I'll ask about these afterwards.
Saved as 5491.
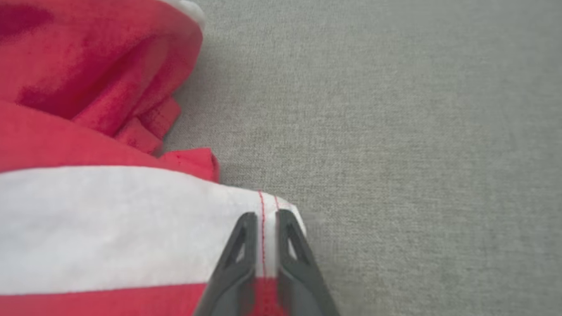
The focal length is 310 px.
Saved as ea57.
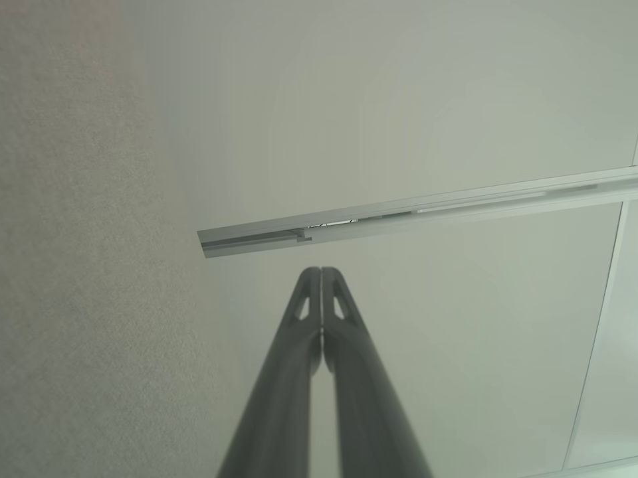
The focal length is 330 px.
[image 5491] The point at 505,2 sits 17.0cm from the camera.
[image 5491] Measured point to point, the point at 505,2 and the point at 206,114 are 16.3cm apart.
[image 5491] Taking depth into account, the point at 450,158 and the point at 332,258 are 6.0cm apart.
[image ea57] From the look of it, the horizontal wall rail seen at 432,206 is 71.6cm from the camera.
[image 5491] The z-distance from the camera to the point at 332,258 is 11.1cm.
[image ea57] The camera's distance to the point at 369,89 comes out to 62.5cm.
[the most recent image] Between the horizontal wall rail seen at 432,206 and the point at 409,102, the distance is 22.2cm.
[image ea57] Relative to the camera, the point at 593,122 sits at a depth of 65.5cm.
